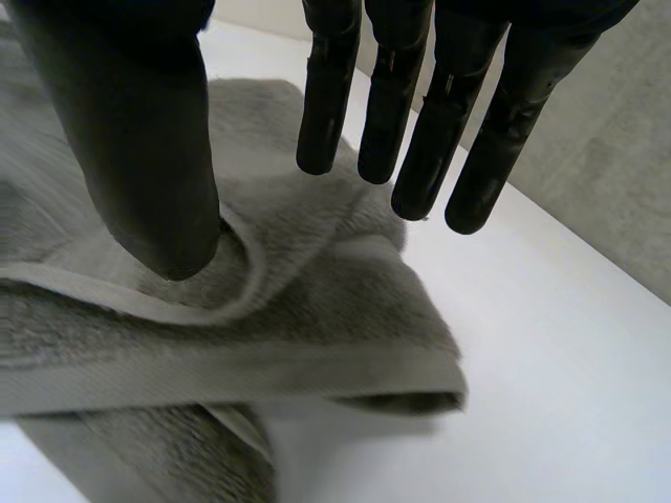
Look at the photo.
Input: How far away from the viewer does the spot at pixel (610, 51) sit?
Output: 21.4 in
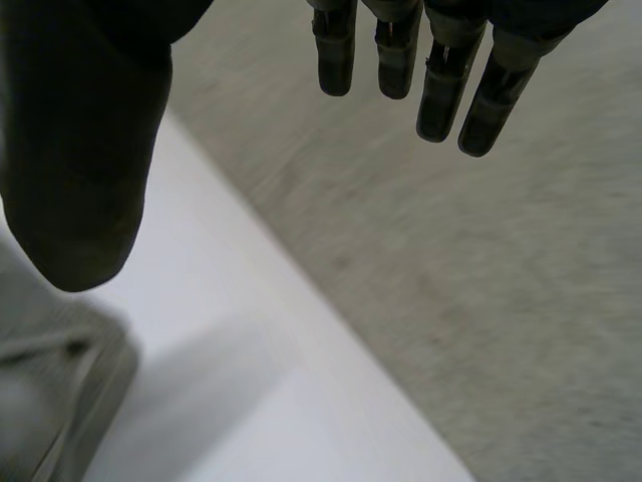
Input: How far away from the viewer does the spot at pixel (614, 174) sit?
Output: 20.6 in
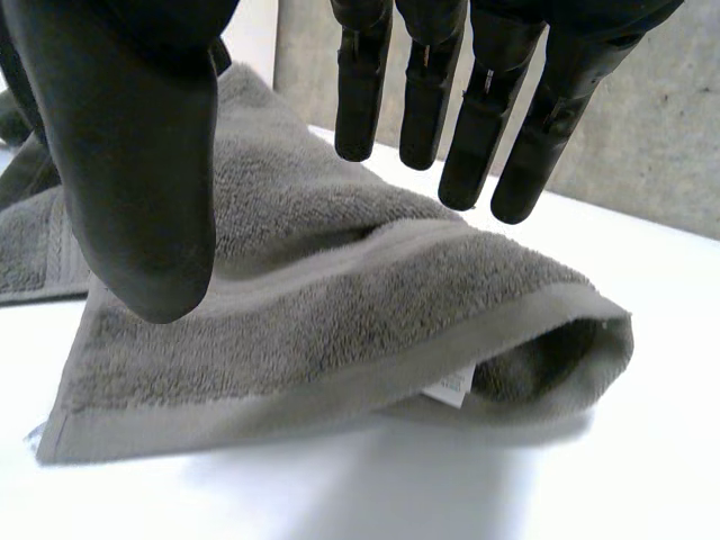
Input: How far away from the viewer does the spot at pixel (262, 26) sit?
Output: 32.3 in
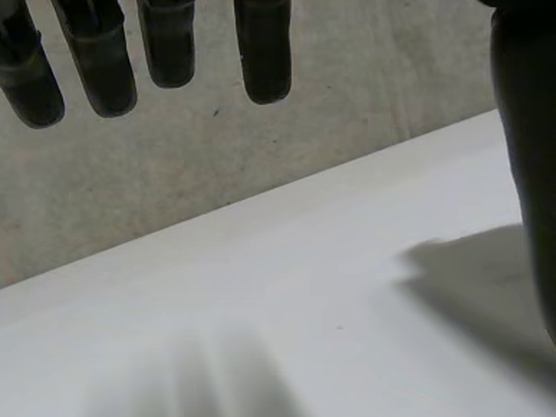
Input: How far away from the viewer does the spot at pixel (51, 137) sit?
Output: 23.0 in
